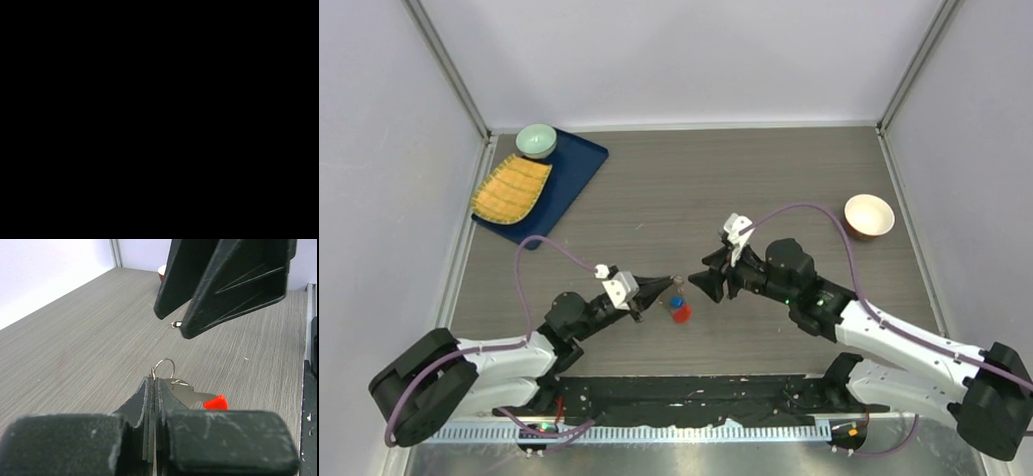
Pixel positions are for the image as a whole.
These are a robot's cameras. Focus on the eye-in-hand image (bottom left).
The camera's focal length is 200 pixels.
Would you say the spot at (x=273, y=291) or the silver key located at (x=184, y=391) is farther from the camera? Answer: silver key located at (x=184, y=391)
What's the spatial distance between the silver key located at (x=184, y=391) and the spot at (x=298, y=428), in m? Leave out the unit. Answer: 0.210
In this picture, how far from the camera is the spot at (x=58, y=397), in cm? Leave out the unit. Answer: 33.8
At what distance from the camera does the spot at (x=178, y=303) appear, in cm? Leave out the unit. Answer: 18.6
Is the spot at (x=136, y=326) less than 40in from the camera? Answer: yes
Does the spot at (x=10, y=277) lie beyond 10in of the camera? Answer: yes
